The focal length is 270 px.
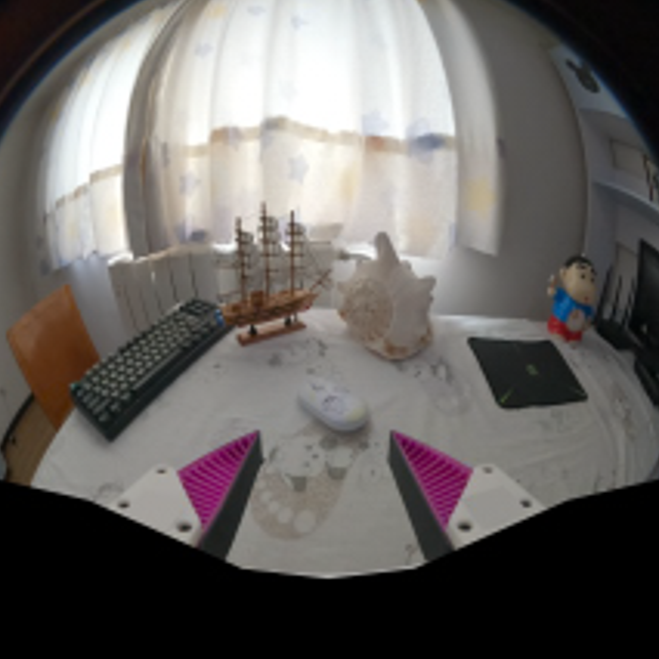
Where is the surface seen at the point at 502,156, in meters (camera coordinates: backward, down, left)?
(-0.495, -0.471, -0.469)

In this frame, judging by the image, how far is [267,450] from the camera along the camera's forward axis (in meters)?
0.28

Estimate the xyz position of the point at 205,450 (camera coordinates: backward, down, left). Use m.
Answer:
(-0.270, 0.141, 0.145)

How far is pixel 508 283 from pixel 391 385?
0.69m

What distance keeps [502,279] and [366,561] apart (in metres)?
0.89

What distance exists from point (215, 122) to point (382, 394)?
2.583 feet

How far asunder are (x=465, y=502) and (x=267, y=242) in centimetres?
42.0

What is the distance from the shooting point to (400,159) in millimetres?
560

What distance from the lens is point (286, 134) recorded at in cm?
54.5

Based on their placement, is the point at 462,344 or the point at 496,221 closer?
the point at 462,344

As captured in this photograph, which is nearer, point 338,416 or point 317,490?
point 317,490

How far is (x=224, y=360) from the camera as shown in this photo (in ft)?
1.40

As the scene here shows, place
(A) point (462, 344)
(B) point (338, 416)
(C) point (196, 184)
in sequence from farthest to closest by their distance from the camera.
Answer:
(C) point (196, 184), (A) point (462, 344), (B) point (338, 416)

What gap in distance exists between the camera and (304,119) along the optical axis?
0.56 metres

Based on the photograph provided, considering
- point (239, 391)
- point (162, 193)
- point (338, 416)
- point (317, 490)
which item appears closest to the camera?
point (317, 490)

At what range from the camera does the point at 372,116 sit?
500 millimetres

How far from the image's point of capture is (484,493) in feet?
0.25

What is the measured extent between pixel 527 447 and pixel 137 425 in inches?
20.88

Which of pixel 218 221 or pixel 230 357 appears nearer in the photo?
pixel 230 357

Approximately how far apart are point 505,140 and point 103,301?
162.9 centimetres

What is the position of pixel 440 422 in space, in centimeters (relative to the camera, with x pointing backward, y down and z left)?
(-32.1, 12.2, -14.7)

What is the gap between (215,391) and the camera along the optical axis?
0.36 metres

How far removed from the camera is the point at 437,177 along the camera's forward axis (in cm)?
52.9
